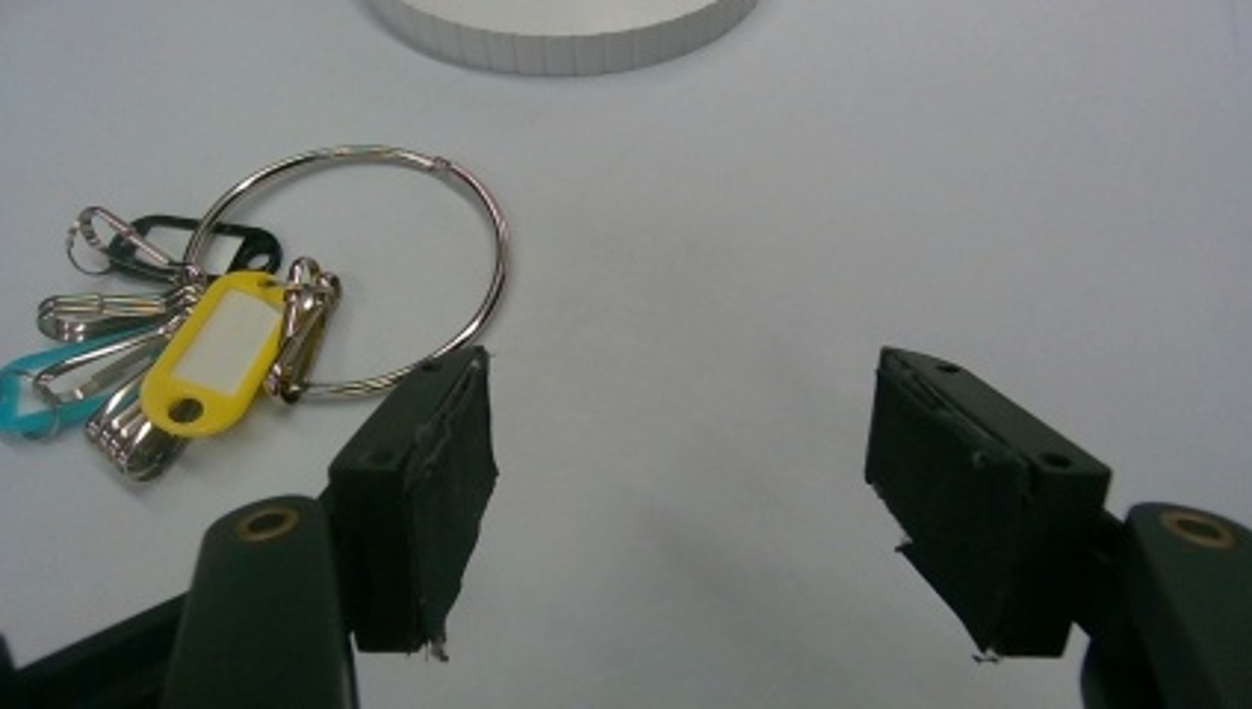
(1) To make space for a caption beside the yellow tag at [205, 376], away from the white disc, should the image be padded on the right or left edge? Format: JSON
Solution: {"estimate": "left"}
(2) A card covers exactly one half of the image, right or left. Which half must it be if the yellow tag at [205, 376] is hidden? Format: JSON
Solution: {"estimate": "left"}
